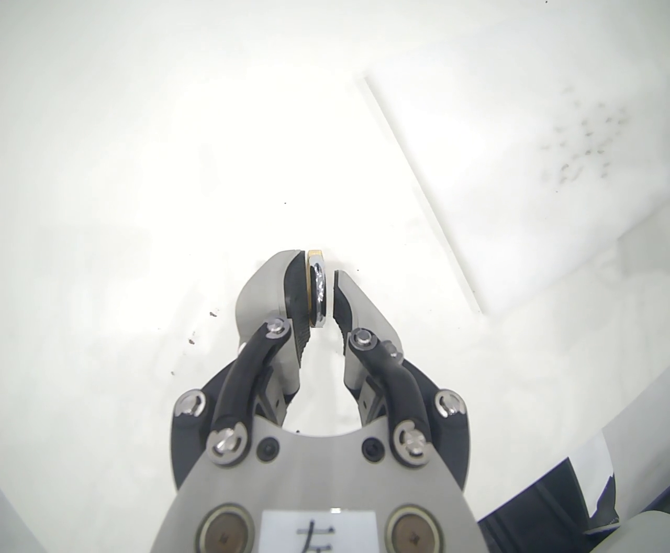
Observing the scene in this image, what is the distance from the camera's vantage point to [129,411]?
165 millimetres

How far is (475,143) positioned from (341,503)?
0.722 ft

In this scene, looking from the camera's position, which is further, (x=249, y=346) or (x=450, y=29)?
(x=450, y=29)

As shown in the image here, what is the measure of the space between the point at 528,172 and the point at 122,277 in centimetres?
30.0

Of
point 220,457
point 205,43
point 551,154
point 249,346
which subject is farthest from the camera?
point 551,154

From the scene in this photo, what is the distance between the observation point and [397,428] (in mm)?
62

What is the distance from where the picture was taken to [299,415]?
0.175 metres

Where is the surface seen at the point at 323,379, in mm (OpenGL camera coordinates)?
(-1, -72, -176)

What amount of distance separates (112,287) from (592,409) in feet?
1.295

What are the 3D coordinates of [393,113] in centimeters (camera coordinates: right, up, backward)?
(4.8, 11.5, -17.2)

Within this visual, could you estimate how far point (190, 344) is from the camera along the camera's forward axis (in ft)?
0.547

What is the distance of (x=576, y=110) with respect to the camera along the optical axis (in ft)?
0.604

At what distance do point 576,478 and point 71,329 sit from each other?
17.47 inches

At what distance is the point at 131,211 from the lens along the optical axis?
16.0cm

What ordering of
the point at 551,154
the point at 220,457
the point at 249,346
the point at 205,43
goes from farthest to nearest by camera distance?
the point at 551,154
the point at 205,43
the point at 249,346
the point at 220,457

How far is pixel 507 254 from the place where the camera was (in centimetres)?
18.3

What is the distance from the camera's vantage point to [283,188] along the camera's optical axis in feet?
0.552

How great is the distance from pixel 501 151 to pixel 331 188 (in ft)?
0.429

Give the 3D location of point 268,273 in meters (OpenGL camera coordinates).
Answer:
(-0.022, 0.001, -0.099)

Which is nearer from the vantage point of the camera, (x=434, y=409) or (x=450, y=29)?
(x=434, y=409)

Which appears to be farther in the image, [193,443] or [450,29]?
[450,29]

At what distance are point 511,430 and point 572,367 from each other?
0.242 feet

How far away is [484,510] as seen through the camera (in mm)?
193
